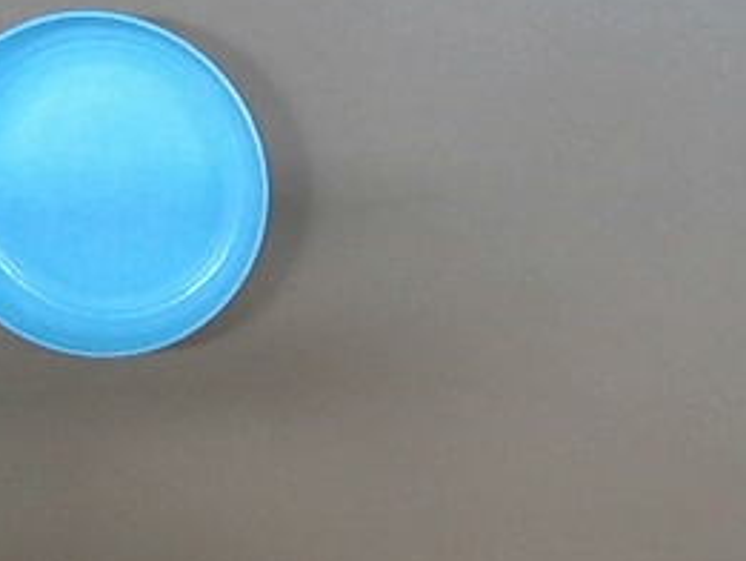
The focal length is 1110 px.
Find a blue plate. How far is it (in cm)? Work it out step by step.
Position in the image: (92, 153)
Opposite edges: (95, 12), (95, 356)
Apparent size = 356 - 12 = 344 px
True size ≈ 19.8 cm
Depth = focal length × true size / apparent size = 1110 × 19.8 / 344 = 63.9 cm
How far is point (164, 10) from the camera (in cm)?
62.7
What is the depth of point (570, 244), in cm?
64.5
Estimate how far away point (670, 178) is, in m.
0.64
